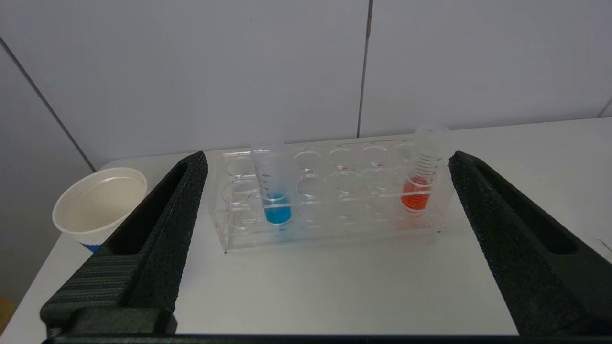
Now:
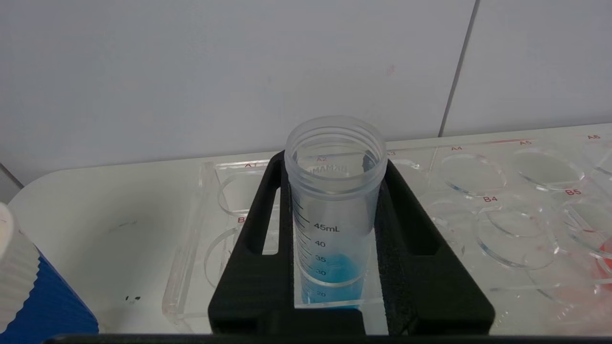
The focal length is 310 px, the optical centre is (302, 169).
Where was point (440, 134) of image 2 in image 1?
[357, 136]
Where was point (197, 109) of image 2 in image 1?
[206, 121]
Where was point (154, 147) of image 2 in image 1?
[179, 144]
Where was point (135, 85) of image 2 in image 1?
[170, 108]
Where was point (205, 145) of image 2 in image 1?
[211, 143]
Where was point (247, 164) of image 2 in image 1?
[239, 153]
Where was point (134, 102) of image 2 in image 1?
[169, 117]
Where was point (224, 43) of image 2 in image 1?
[224, 85]
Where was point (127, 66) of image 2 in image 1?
[167, 97]
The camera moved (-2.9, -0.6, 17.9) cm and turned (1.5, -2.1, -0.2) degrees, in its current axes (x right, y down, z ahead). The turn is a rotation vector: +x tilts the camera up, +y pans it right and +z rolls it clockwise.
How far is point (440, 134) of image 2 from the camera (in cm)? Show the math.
In image 1: (357, 136)
Lens distortion: small
Without the rotation = (357, 136) rotated by (-1.5, 2.1, 0.2) degrees = (369, 144)
Parallax in x = 369 − 440 = -71 px
Pixels from centre = 369 − 302 = 67 px
Depth = (focal length × move right − pixels from centre × move ahead) ÷ parallax = (310 × (-2.9) − 67 × 17.9) ÷ (-71) = (-899 − 1199.3) ÷ (-71) = -2098.3 ÷ (-71) = 29.6 cm
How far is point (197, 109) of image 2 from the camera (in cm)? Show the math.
In image 1: (206, 121)
Lens distortion: small
Without the rotation = (206, 121) rotated by (-1.5, 2.1, 0.2) degrees = (219, 129)
Parallax in x = 219 − 197 = 22 px
Pixels from centre = 219 − 302 = -83 px
Depth = (focal length × move right − pixels from centre × move ahead) ÷ parallax = (310 × (-2.9) − (-83) × 17.9) ÷ 22 = (-899 − (-1485.7)) ÷ 22 = 586.7 ÷ 22 = 26.7 cm
